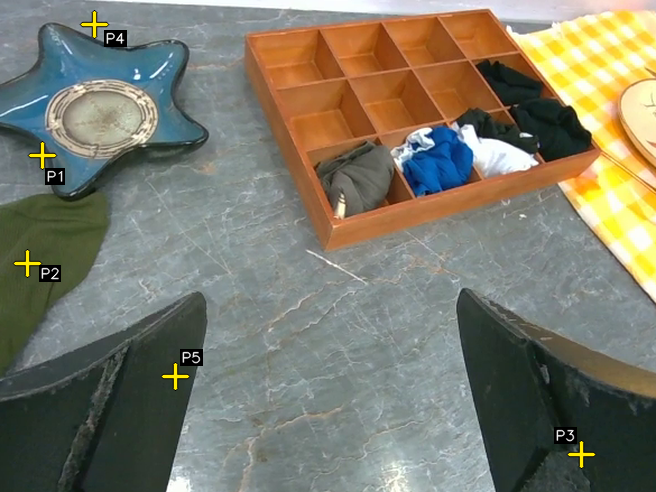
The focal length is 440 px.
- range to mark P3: 7.4 centimetres.
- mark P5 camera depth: 12.2 centimetres.
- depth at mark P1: 42.6 centimetres.
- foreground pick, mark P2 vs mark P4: Mark P2.
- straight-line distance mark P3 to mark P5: 9.8 centimetres.
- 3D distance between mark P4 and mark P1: 19.9 centimetres.
